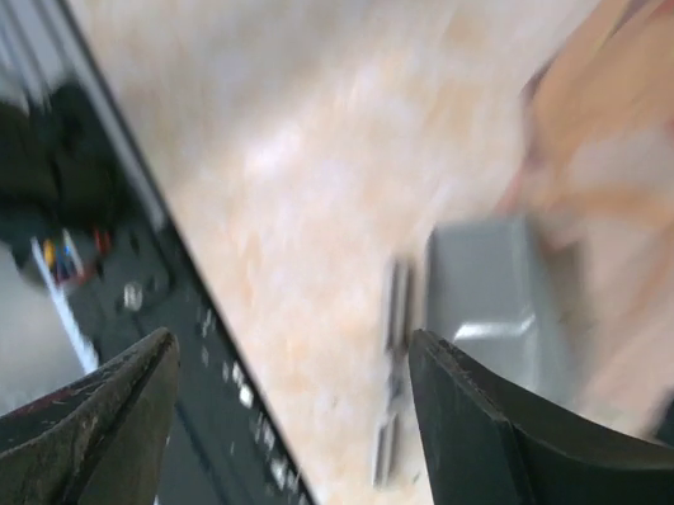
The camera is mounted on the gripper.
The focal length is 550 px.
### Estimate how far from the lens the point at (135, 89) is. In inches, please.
16.9

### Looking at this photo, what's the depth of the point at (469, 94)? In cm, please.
35.1

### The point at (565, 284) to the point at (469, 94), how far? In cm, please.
13.1

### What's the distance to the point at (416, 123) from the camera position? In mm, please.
361

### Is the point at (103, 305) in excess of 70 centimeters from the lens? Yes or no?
no

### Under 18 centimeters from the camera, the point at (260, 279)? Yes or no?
no

